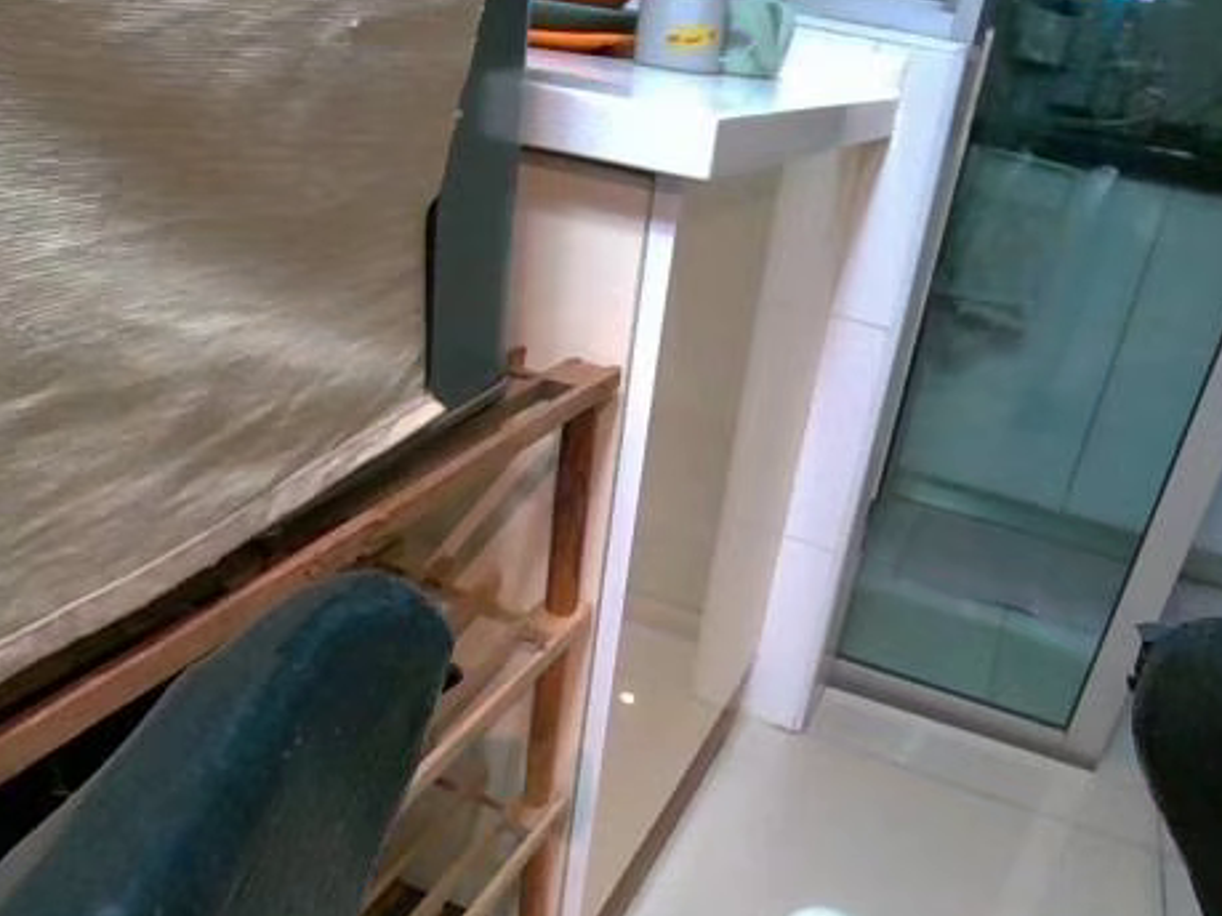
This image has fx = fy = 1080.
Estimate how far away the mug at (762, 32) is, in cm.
101.2
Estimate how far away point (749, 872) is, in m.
1.121
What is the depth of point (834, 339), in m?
1.113
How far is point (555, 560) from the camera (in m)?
0.748
